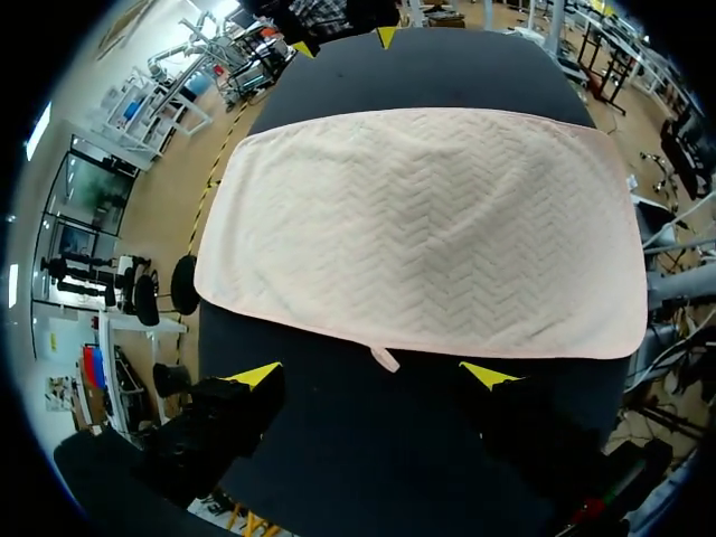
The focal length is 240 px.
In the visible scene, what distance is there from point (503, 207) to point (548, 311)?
0.428 feet

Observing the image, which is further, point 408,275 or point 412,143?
point 412,143

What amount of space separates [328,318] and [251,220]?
0.659 ft

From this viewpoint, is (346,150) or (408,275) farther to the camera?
(346,150)

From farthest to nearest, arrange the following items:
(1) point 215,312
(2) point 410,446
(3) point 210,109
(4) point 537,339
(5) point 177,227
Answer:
1. (3) point 210,109
2. (5) point 177,227
3. (1) point 215,312
4. (2) point 410,446
5. (4) point 537,339

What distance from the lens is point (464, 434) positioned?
210 mm

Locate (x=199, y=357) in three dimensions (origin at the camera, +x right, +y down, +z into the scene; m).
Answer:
(-0.305, 0.145, 0.332)

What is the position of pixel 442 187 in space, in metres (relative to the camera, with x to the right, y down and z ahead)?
(0.089, -0.108, 0.260)

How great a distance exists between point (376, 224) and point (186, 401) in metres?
2.187

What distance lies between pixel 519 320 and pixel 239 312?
35.8 centimetres

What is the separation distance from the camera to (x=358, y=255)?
0.273 meters

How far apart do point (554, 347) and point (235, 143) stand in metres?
2.292

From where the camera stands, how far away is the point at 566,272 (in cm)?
20.5

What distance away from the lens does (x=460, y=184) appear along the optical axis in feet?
0.836

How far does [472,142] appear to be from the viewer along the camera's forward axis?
0.845 feet

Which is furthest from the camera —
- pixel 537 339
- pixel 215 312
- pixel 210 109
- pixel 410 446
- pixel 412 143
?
pixel 210 109

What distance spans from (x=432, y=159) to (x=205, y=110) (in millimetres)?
3567

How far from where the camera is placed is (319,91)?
357 millimetres

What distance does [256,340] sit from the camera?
29.9 cm

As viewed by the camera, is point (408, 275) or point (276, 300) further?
point (276, 300)

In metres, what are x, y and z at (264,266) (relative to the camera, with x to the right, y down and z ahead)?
(-0.144, -0.015, 0.307)

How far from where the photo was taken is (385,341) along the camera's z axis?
243mm

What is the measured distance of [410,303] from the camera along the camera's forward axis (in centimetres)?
24.9
